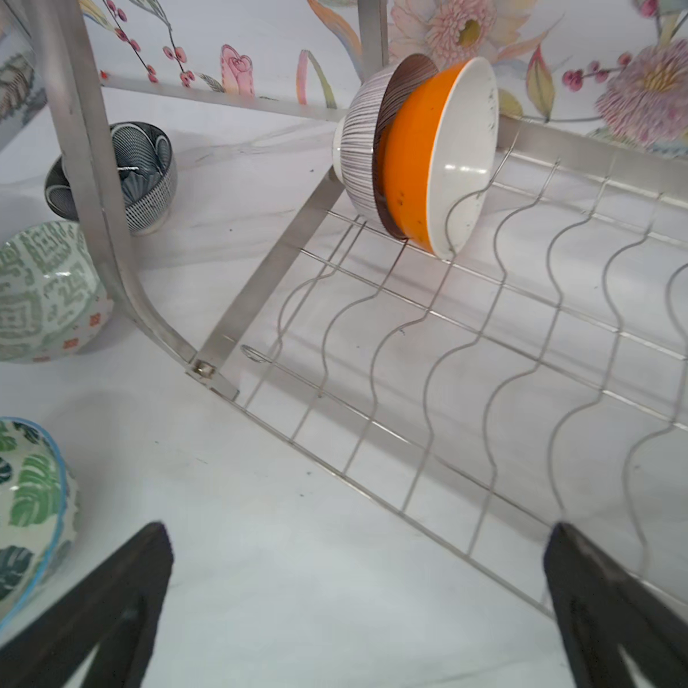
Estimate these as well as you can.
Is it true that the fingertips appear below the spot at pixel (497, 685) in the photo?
no
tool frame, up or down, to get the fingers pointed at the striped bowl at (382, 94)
up
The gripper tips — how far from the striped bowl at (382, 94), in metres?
0.225 meters
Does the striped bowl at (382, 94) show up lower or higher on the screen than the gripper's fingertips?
higher
